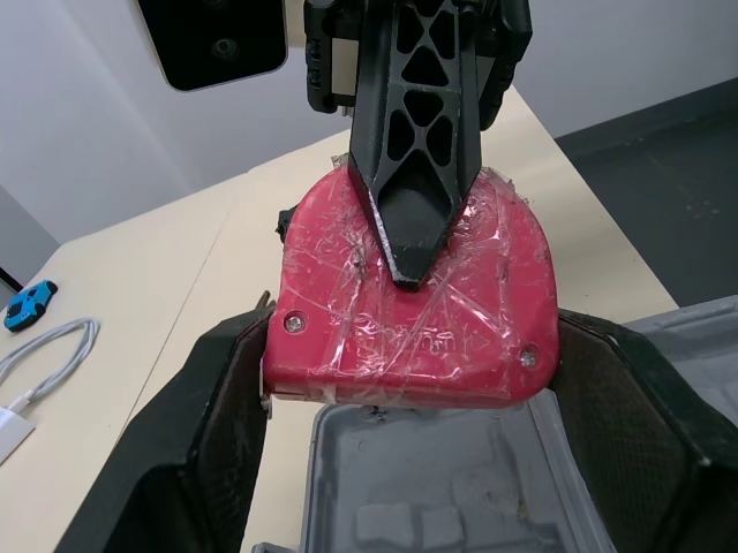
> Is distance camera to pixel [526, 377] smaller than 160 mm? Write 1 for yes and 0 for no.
1
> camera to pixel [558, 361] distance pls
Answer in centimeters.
8.9 cm
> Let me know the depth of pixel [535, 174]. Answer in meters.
0.393 m
